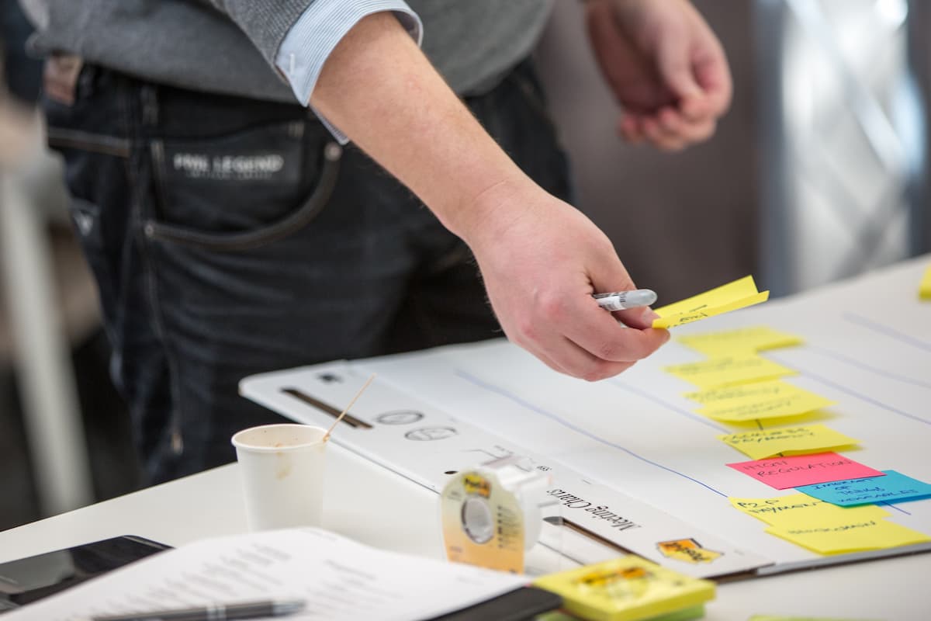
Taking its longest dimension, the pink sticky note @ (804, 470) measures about 0.13 m.
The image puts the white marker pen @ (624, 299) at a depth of 1.26 m.
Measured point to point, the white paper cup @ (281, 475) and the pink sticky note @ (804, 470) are 0.43 m apart.
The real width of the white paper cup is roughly 0.08 m.
